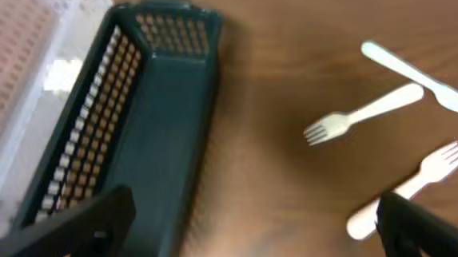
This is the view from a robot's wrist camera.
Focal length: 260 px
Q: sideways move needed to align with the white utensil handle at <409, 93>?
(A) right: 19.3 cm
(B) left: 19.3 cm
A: A
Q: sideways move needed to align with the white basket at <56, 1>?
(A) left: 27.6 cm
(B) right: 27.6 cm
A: A
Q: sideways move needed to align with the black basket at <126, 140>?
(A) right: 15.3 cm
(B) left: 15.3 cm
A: B
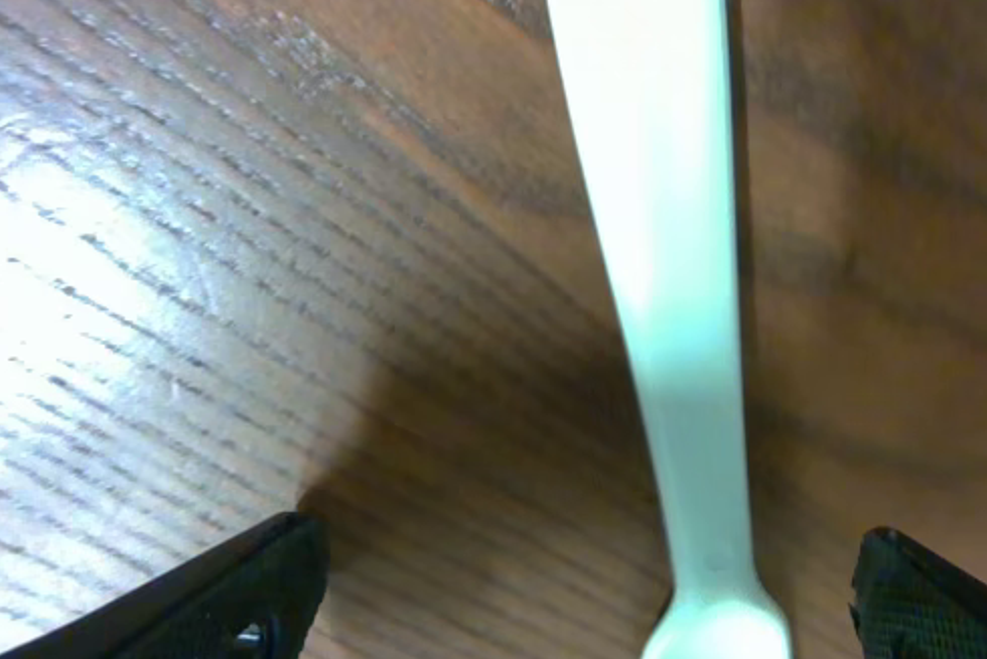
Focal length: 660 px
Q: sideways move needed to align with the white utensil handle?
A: right: 0.7 cm
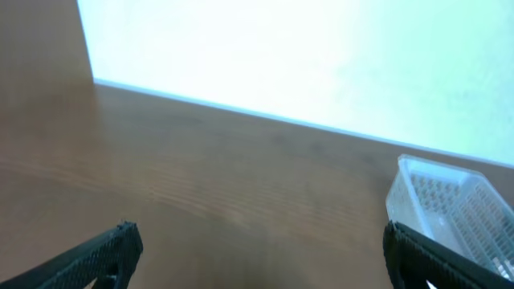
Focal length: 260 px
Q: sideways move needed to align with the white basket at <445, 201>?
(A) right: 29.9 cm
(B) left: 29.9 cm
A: A
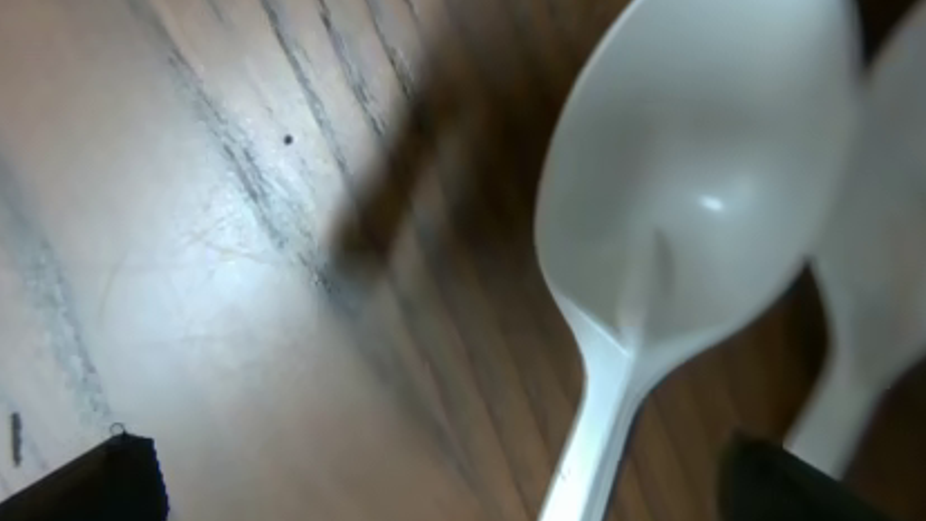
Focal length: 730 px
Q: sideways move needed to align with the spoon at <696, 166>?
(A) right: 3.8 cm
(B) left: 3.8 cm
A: A
